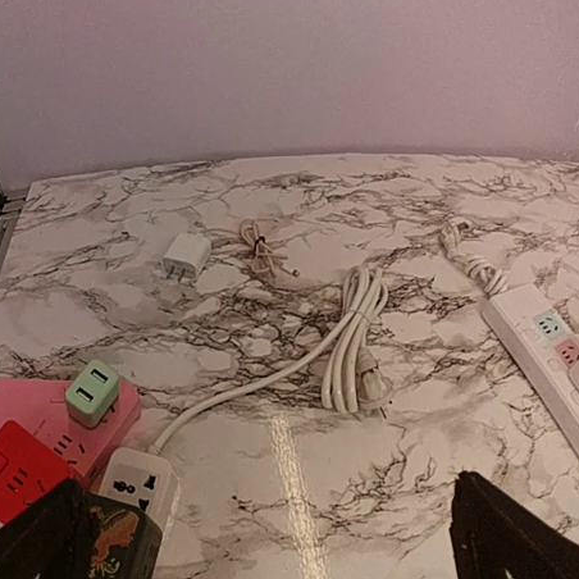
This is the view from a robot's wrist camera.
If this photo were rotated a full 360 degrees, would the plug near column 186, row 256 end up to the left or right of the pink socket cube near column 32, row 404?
right
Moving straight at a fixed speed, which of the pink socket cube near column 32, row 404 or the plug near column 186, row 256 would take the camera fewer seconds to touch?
the pink socket cube
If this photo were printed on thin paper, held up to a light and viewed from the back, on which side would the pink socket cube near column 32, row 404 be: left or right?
right
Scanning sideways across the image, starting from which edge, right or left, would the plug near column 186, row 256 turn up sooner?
left
